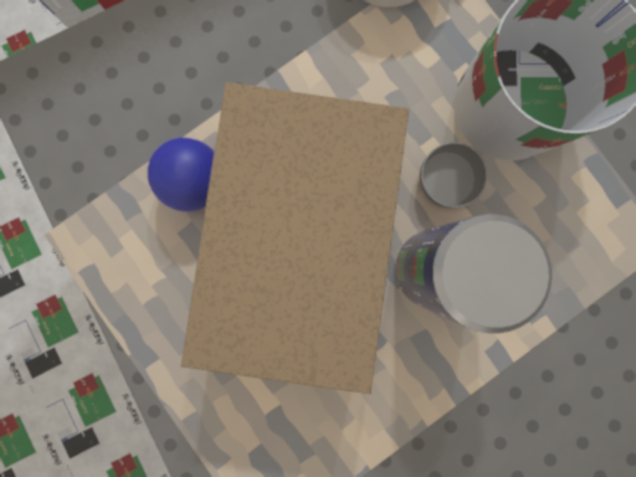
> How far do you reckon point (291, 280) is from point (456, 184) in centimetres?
approx. 17.0 centimeters
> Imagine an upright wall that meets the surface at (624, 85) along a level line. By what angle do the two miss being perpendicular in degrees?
approx. 89 degrees
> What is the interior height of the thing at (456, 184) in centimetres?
approx. 1.7 centimeters
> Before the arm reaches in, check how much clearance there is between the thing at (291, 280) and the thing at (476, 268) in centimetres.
approx. 1.9 centimeters
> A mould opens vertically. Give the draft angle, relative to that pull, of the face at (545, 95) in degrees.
approx. 90 degrees
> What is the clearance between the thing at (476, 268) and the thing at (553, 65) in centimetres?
approx. 7.0 centimeters
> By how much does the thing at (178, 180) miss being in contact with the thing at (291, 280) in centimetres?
approx. 0.5 centimeters
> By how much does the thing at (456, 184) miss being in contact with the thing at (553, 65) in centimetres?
approx. 1.0 centimeters
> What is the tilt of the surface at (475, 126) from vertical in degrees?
approx. 3 degrees
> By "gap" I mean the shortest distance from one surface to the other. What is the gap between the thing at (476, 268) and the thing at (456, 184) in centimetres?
approx. 1.6 centimeters
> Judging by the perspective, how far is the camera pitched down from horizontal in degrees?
approx. 87 degrees
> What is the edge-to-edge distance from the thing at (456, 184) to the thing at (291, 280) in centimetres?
approx. 2.6 centimeters
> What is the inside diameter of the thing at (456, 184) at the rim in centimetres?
approx. 5.0 centimeters
